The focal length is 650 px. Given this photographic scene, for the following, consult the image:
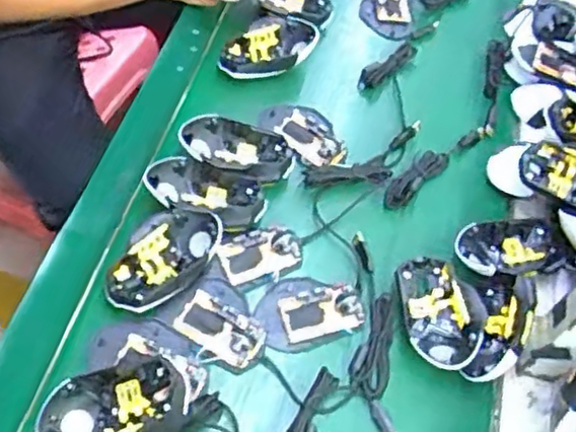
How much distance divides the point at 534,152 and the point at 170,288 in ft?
1.347

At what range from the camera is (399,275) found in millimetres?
643

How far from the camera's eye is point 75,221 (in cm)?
68.7

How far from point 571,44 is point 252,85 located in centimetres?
41.6

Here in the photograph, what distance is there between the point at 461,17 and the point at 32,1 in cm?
57.7

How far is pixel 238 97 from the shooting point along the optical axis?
0.771m

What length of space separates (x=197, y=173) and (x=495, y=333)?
0.341 m

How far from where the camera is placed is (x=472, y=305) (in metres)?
0.618

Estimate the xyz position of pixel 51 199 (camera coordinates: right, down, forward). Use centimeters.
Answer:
(-32.3, -2.3, 90.1)

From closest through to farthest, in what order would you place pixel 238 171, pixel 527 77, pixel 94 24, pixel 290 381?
1. pixel 290 381
2. pixel 238 171
3. pixel 527 77
4. pixel 94 24

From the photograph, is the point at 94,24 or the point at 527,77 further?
the point at 94,24

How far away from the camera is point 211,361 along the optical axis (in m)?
0.598

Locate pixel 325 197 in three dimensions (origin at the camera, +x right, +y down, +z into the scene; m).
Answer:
(0.041, -0.021, 0.714)

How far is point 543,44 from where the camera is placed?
837mm

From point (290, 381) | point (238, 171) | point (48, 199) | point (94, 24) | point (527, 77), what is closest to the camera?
point (290, 381)

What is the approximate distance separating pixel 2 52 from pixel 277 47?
38.8 cm

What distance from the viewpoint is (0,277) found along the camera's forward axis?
4.646 feet

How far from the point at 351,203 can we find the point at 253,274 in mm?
143

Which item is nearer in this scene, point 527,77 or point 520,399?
point 520,399

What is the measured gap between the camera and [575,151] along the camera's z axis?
0.685m

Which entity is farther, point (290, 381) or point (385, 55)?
point (385, 55)

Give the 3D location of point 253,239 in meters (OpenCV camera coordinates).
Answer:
(-0.035, 0.024, 0.660)

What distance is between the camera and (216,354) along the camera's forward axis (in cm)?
60.0
